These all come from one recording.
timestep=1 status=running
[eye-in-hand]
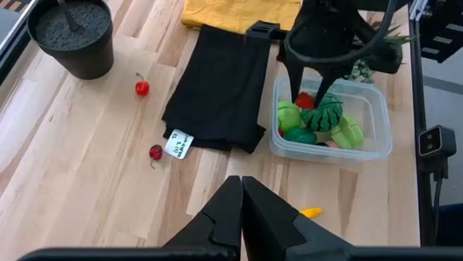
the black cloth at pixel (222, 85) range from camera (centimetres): 51.0
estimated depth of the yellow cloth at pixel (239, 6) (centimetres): 60.0
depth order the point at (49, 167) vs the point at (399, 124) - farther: point at (399, 124)
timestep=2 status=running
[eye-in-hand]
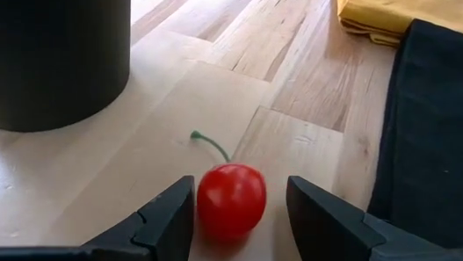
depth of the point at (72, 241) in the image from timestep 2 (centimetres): 9.4
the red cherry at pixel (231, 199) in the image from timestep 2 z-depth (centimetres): 9.1
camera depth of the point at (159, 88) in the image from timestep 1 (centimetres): 50.1
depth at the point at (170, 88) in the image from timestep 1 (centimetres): 50.4
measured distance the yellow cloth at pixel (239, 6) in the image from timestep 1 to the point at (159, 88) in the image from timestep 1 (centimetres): 25.2
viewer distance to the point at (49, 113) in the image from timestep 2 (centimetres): 11.8
